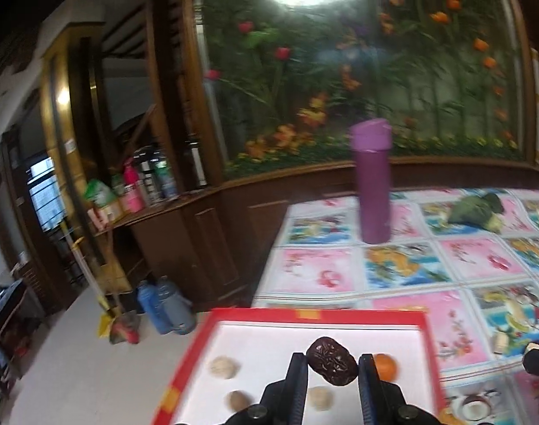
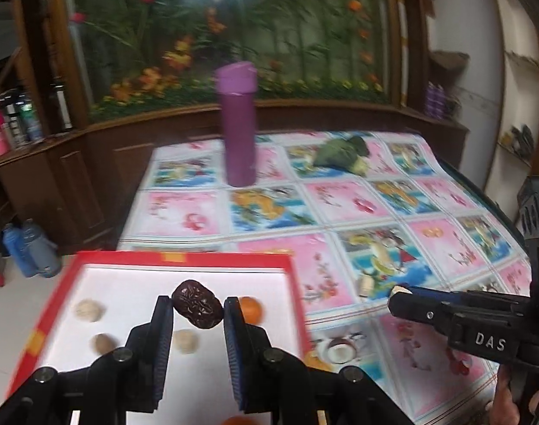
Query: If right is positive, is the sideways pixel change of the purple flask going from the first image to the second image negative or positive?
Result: negative
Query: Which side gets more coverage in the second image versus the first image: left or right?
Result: right
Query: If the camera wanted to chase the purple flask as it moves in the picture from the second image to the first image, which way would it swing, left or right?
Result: right
